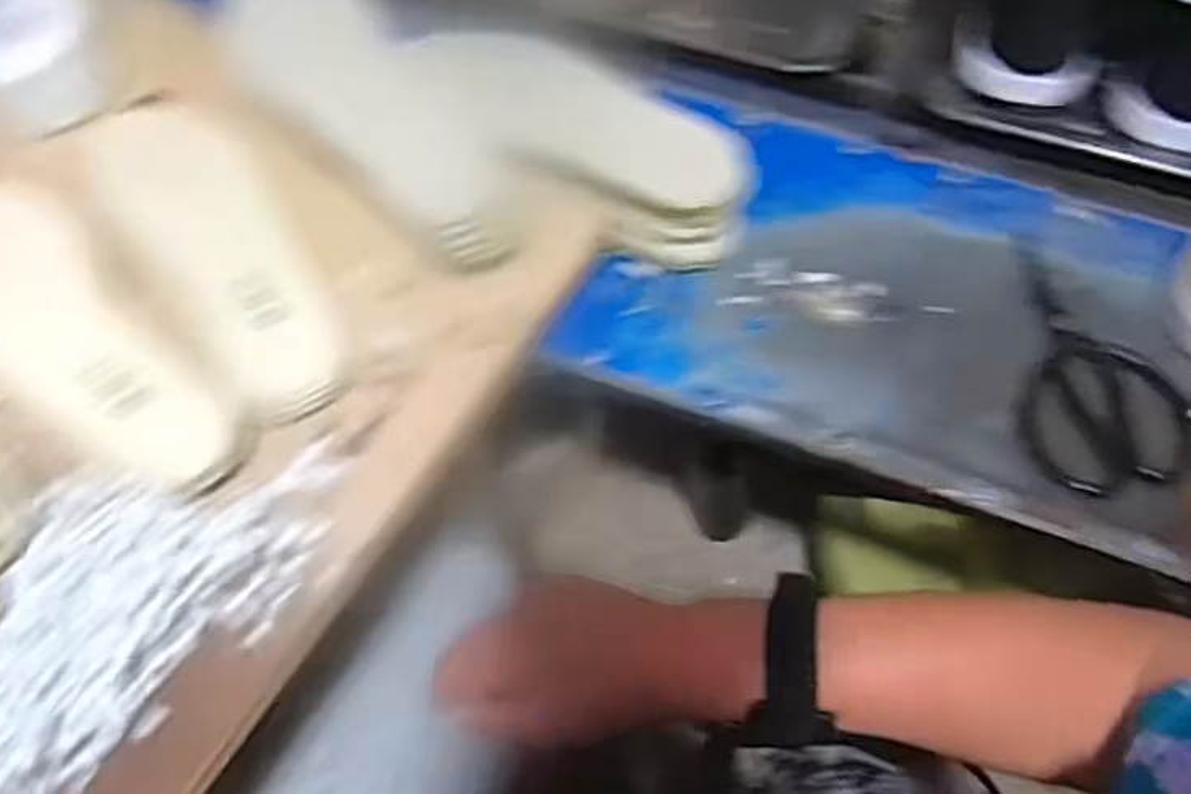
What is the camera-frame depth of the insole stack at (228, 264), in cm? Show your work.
Edge pixels: (116, 111), (332, 397)
True span across the view ≈ 21.9 cm
Span in pixels = √((332 - 116)² + (397 - 111)²) = 358 px
Focal length ≈ 930 px
Depth = focal length · true span / span in pixels = 930 · 21.9 / 358 = 56.9 cm
